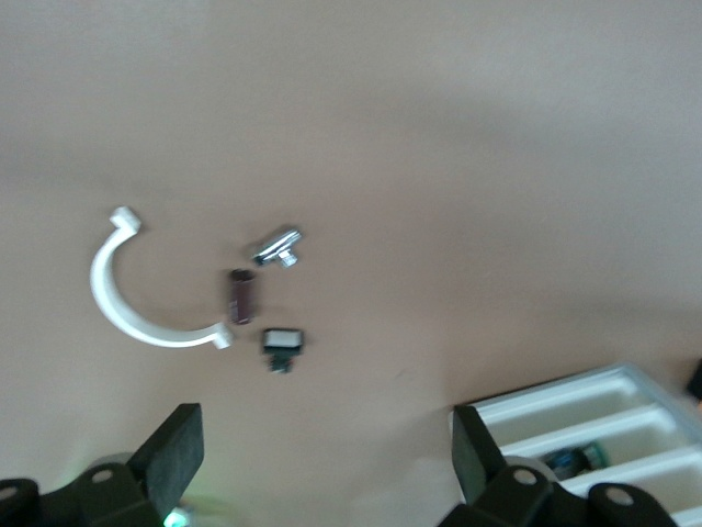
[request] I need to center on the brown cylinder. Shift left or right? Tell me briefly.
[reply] The brown cylinder? left.
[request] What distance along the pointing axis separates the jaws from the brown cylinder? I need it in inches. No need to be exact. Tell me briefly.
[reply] Approximately 13 in.
